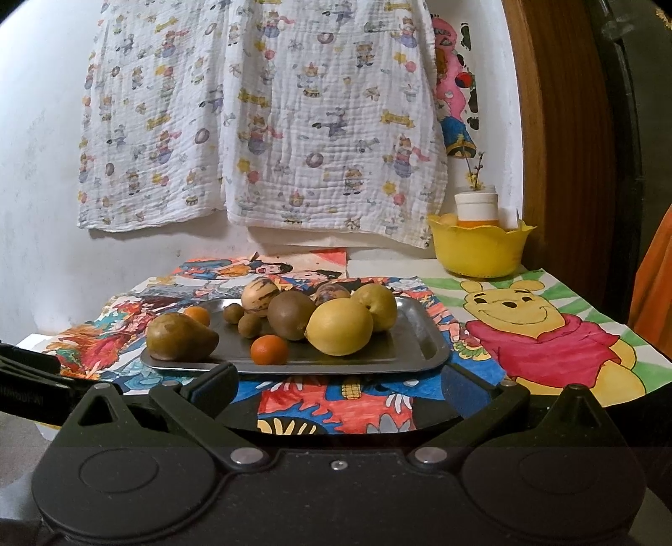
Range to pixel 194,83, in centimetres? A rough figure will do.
56cm
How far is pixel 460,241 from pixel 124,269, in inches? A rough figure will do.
33in
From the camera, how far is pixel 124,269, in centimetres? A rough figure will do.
73cm
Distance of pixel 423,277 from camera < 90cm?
Yes
